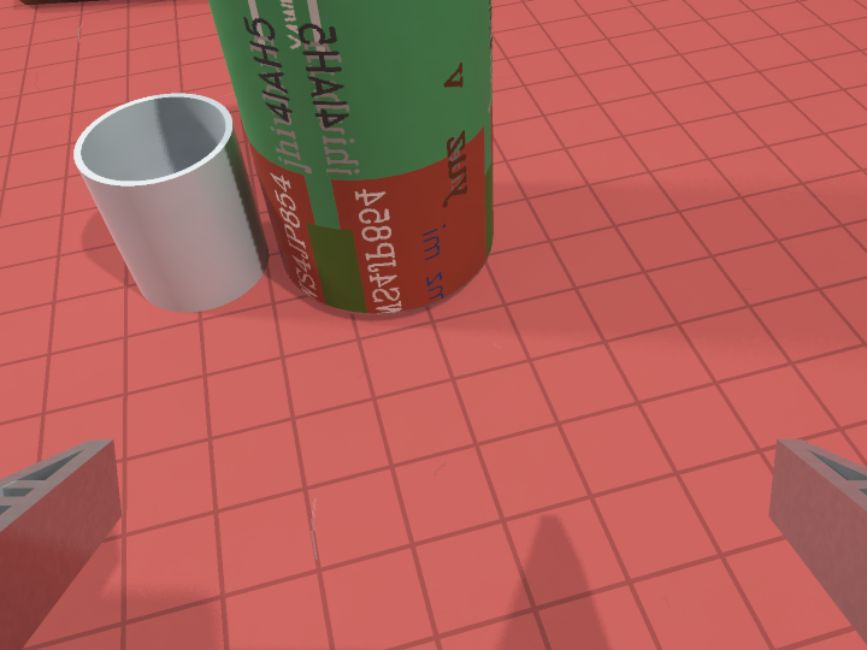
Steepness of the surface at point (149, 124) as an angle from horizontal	90°
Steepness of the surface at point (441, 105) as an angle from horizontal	90°
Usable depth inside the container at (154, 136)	4.5cm
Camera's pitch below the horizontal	48°
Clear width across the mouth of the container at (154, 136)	3.9cm
